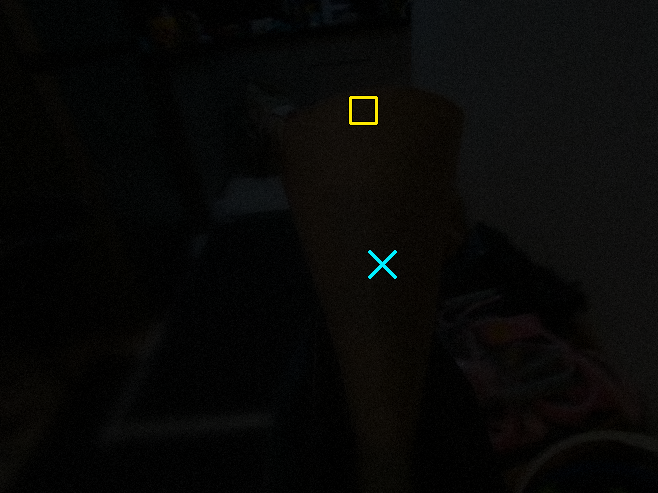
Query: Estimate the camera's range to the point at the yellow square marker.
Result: 60 millimetres
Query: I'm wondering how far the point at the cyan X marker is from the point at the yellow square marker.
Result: 23 millimetres
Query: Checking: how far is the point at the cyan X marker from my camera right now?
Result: 61 millimetres
